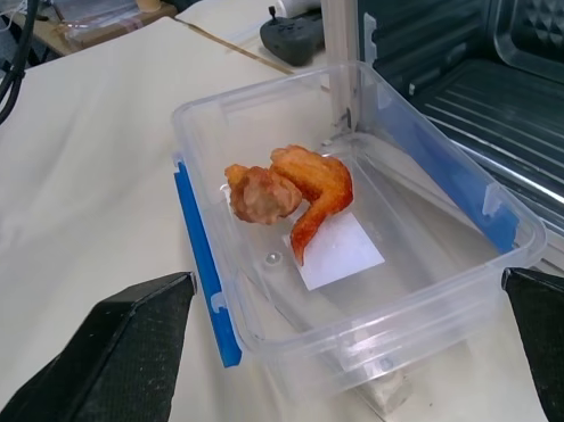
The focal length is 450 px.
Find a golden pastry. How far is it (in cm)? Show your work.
Position in the image: (287, 191)
Edge pixels: (230, 193), (303, 198)
Span in pixels = sqrt((303 - 230)^2 + (198 - 193)^2) = 73 px
Real span: about 4.7 cm
Distance from the camera = focal length * real span / span in pixels = 450 * 4.7 / 73 = 29.0 cm
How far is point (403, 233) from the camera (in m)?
0.318
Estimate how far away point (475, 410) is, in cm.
23.0
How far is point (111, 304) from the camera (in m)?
0.075
